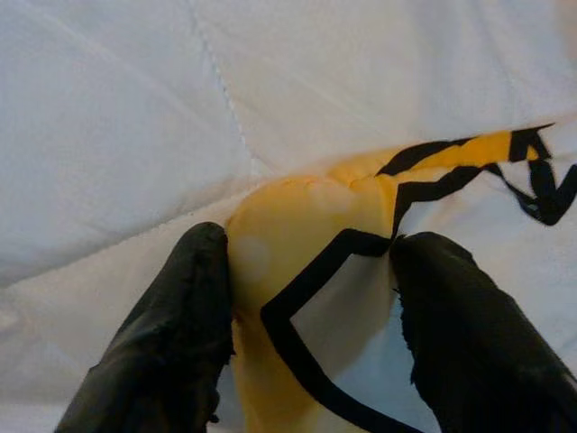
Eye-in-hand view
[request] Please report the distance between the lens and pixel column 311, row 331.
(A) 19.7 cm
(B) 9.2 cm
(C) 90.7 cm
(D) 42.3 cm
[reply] B
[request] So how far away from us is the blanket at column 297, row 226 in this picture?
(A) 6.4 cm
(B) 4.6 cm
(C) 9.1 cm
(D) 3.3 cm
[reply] C
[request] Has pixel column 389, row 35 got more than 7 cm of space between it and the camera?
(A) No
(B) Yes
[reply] B
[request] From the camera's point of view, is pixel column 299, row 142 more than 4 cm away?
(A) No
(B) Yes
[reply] B
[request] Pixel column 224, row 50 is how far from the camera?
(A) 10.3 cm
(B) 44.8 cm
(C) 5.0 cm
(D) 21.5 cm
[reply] A
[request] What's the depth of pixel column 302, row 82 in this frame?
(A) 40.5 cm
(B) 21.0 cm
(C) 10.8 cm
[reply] C
